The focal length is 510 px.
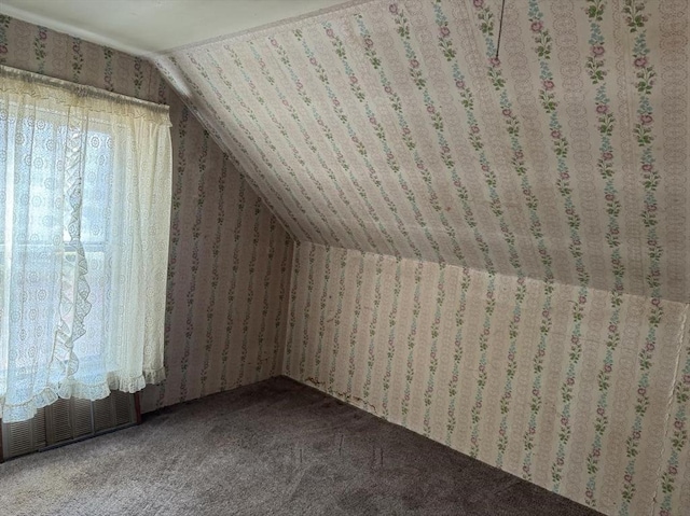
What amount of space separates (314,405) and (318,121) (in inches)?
75.1

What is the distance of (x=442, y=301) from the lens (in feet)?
9.86

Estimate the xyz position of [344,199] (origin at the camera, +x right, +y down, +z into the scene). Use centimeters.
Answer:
(0, -34, 295)

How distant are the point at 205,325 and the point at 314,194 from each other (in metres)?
1.13

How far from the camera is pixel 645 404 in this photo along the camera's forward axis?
7.64 ft

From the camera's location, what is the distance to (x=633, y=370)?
7.74 ft

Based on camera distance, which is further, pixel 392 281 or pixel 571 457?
pixel 392 281

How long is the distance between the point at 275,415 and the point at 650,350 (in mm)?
2101

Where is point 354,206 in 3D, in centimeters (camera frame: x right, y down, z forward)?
(5, -30, 296)

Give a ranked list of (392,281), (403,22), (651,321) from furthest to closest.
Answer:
(392,281) → (651,321) → (403,22)

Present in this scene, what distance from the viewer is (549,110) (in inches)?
68.7

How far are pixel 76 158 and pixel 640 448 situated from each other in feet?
9.70

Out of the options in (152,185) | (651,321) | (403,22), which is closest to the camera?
(403,22)

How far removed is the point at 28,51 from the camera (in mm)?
2312

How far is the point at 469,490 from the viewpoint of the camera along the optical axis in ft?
8.27

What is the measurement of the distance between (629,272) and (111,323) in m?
2.52

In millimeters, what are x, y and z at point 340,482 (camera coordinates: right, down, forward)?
(-24, 1099, 2502)

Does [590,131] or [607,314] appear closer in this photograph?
[590,131]

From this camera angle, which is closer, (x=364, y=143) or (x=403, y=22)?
(x=403, y=22)

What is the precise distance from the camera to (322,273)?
369 centimetres

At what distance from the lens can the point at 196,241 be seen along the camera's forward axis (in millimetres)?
3193

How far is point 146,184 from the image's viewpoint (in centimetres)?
273

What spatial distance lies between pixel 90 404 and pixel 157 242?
36.4 inches
